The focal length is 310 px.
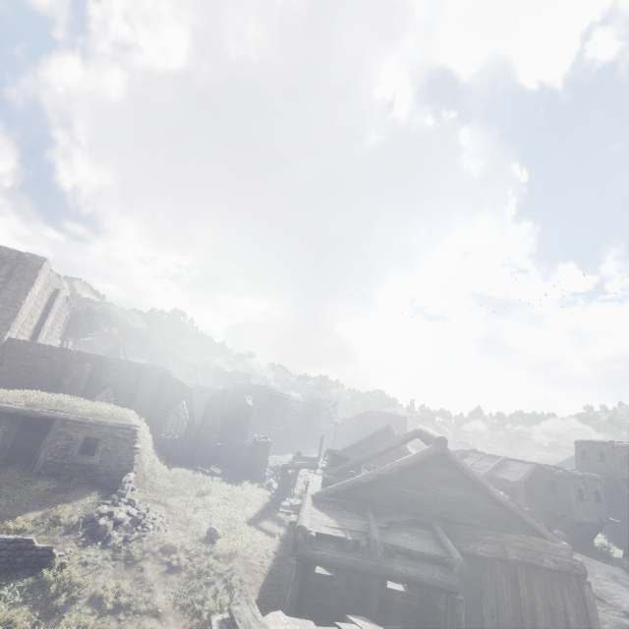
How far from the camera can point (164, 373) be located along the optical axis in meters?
24.9

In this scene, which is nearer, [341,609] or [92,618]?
[92,618]

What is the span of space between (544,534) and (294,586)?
8690 millimetres

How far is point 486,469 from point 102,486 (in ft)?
92.9

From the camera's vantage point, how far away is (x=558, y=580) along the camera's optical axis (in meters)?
10.3

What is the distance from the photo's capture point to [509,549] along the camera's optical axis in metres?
10.6

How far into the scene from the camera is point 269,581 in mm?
11688

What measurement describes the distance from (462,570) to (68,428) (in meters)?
17.4

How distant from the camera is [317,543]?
363 inches

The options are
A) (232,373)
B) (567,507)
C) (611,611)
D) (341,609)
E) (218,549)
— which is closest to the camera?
(341,609)

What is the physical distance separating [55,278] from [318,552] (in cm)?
2958

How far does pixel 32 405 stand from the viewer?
1539 centimetres

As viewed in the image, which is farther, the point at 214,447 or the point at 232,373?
the point at 232,373

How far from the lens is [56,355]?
22.2m

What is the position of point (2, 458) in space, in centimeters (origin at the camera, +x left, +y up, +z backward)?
(1430, -660, -1441)

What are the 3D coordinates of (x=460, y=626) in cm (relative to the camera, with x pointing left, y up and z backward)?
(-382, -818, -824)

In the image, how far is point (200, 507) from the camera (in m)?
16.5

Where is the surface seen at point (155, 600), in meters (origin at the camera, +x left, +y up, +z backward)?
(4.97, -8.94, -9.85)

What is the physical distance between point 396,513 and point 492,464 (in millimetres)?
21204

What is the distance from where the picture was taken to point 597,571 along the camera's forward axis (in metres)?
17.7

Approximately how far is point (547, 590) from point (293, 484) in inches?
760

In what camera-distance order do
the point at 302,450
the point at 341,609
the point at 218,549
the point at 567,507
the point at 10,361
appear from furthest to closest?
the point at 302,450, the point at 567,507, the point at 10,361, the point at 218,549, the point at 341,609

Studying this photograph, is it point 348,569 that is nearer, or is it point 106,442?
point 348,569
